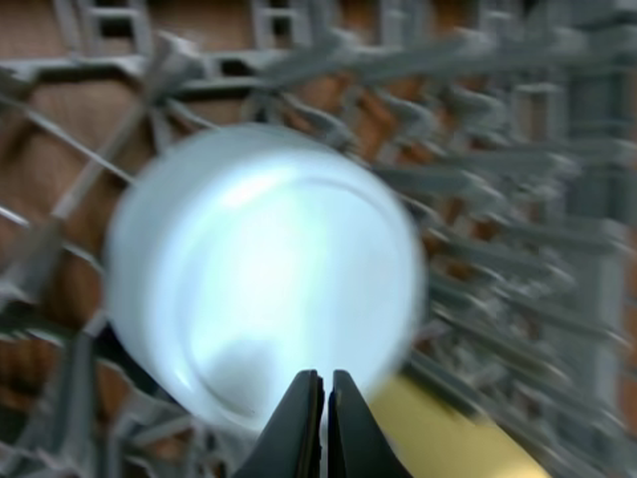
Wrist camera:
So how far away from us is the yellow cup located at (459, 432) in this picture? 14.4 cm.
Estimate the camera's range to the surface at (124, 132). 16.2 cm.
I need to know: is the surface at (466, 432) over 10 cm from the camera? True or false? True.
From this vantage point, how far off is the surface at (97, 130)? 16.3 cm.
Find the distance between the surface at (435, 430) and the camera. 14.5 cm.
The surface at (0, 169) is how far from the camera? 15.3 cm.
